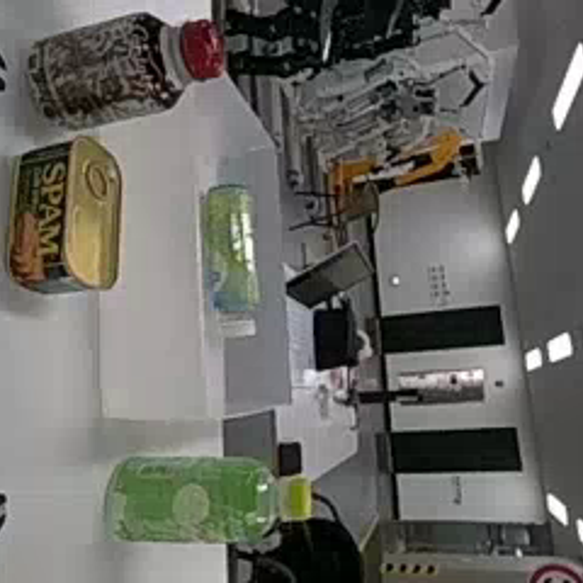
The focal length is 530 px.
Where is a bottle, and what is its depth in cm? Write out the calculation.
Pixel: (112, 71)
Endpoints: (33, 89), (222, 45)
Apparent size = √((222 - 33)² + (89 - 45)²) = 194 px
Actual size ≈ 13.1 cm
Depth = focal length · actual size / apparent size = 530 · 13.1 / 194 = 35.8 cm
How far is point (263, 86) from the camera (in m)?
4.01
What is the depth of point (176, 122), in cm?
41.2
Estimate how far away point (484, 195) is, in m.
8.28
